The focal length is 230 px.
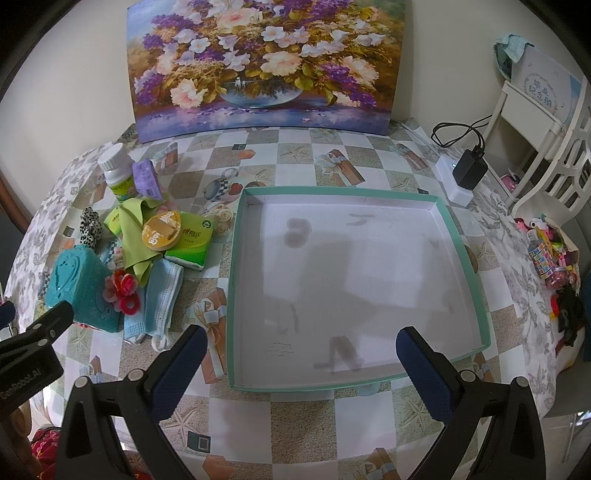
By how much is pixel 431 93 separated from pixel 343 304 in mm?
591

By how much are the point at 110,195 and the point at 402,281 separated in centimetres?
52.2

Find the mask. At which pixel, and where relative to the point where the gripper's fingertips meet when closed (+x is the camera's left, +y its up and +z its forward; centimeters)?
(160,295), offset (15.4, -0.2, 8.4)

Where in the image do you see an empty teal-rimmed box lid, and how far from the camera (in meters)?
[448, 236], 0.283 meters

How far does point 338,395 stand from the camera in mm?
192

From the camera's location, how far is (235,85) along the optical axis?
347 millimetres

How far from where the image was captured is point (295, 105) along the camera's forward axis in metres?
0.391

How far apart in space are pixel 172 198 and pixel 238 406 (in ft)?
0.973

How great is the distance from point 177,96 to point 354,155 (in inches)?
15.76

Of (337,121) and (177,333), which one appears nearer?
(177,333)

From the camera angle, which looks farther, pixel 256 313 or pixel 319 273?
pixel 319 273

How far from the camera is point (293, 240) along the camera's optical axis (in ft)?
0.903

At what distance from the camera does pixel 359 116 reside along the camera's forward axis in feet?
1.339

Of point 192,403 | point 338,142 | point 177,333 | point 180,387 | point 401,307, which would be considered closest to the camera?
point 180,387

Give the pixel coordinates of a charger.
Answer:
(469, 170)

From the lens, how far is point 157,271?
8.63 inches

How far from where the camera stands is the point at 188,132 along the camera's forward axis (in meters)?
0.410

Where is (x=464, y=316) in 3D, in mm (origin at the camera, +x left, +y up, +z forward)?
(-215, -74, 233)

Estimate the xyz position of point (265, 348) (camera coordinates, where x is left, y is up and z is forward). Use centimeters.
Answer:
(3.4, -8.8, 21.2)

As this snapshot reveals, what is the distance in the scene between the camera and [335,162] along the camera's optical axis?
0.360m

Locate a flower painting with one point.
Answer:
[266, 62]
